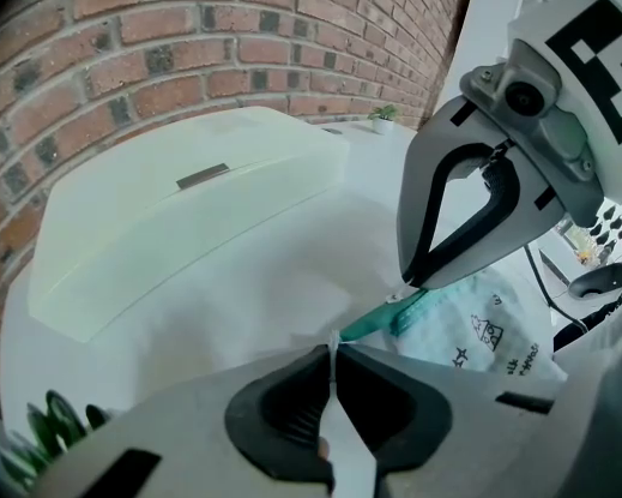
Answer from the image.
Seen from the camera, the teal zipper at pixel (381,318) lies at a depth of 10.4cm.
The distance from the camera to the spot at (420,228) is 9.6cm.
Along the camera's viewing axis, the spot at (198,297) is 12.3cm out.
The distance between the lens and the spot at (306,210) is 19.4cm.
From the spot at (306,210) to the spot at (488,305) it is 19.6cm.
The actual distance between the teal zipper at pixel (381,318) and the spot at (272,305) is close to 7.5cm.
The real-world distance between the spot at (264,222) and the spot at (198,297) is approximately 9.0cm.
The estimated distance from the spot at (349,159) to the spot at (420,228) is 25.3cm.
